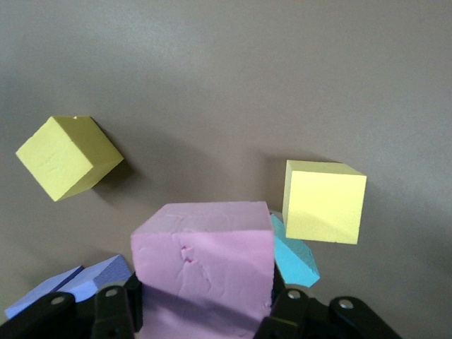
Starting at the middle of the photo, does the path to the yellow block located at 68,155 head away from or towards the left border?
towards
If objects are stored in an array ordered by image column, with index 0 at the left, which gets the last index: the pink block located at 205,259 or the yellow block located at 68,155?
the pink block
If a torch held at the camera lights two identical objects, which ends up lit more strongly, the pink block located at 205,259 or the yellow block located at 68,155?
the pink block
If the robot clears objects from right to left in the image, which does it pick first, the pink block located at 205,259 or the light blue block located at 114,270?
the pink block
